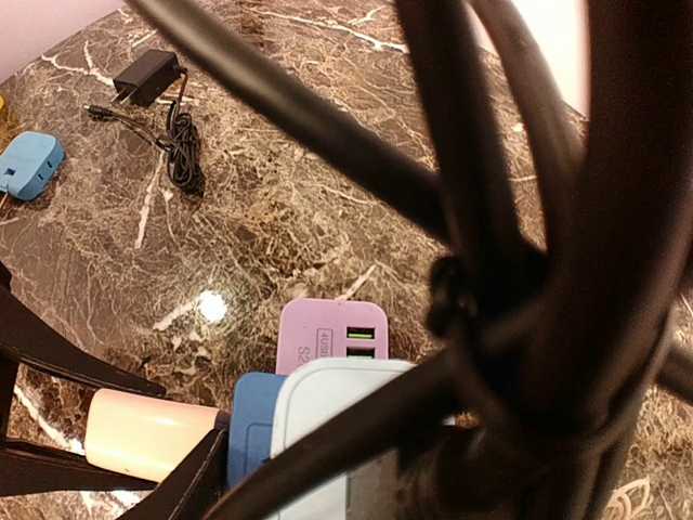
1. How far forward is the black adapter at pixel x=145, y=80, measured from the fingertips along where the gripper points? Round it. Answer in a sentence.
Ignoring sideways offset, the black adapter at pixel x=145, y=80 is ahead of the fingertips along the approach axis by 9 in.
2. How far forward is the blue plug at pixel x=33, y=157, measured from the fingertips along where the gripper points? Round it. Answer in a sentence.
Ignoring sideways offset, the blue plug at pixel x=33, y=157 is ahead of the fingertips along the approach axis by 7 in.
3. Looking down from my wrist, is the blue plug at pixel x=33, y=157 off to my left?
yes
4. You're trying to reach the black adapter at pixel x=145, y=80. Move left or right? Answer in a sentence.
The black adapter at pixel x=145, y=80 lies to the gripper's left.
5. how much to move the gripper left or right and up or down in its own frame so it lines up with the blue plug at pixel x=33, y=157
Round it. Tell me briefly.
It's 9 in left and 3 in up.
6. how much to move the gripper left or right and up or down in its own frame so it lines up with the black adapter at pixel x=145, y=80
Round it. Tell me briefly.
Move 6 in left and 4 in up.
